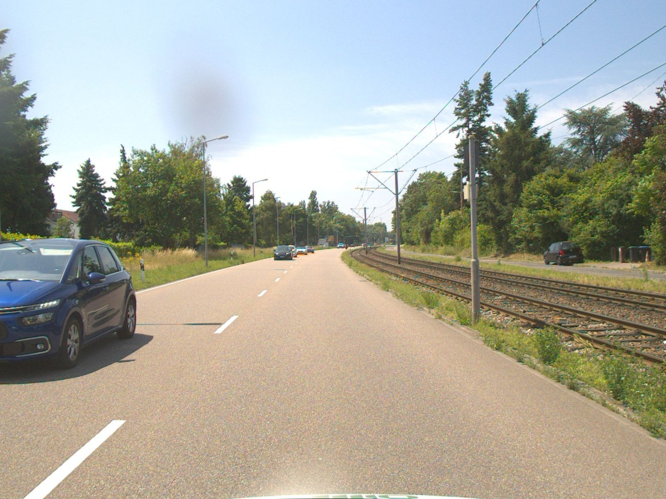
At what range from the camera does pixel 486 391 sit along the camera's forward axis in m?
7.20

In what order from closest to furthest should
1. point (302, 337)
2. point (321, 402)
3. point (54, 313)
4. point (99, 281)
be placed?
point (321, 402)
point (54, 313)
point (99, 281)
point (302, 337)

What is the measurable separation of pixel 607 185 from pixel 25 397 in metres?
42.1

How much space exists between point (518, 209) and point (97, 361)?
176 ft

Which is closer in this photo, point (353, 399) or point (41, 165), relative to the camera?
point (353, 399)

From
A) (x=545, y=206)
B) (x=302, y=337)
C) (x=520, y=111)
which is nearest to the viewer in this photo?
(x=302, y=337)

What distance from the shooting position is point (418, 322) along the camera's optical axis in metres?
13.6

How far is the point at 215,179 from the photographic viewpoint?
7686 centimetres

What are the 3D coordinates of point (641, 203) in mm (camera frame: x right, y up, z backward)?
(16649, 2375, -36380)

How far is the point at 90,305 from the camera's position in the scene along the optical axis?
9.17m

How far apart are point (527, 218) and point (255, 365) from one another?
48895 millimetres

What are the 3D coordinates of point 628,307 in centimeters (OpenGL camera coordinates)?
(678, -128, -1547)

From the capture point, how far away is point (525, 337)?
34.4 feet

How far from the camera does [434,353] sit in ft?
32.0

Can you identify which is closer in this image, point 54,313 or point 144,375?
point 144,375

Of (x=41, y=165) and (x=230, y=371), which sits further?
(x=41, y=165)

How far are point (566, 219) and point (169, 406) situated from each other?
46.1m

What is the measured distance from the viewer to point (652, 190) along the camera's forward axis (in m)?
35.5

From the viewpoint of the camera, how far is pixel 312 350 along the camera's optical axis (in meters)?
9.79

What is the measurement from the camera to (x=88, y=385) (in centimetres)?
747

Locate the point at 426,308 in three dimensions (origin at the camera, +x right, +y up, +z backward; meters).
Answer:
(2.32, -1.40, -16.67)

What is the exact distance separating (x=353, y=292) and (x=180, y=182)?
4527cm

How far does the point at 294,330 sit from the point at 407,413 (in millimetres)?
6290
